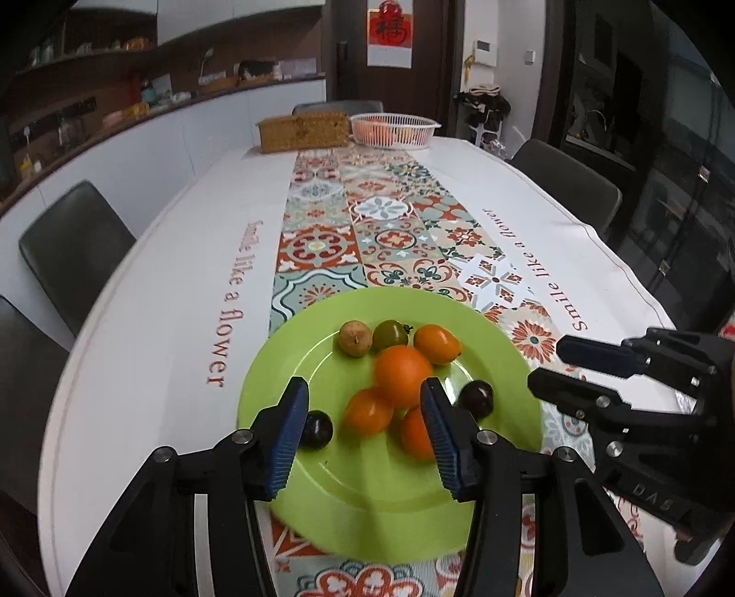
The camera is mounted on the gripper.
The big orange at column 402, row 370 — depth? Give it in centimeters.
About 16.6 centimeters.

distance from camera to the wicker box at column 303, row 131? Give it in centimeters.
About 64.9 centimeters.

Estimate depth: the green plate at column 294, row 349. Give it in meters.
About 0.215 meters.

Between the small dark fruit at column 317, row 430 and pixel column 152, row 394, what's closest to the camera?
The small dark fruit at column 317, row 430.

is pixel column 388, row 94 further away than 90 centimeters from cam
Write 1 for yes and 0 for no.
1

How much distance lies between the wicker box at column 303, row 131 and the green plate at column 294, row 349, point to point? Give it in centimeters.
About 69.1 centimeters.

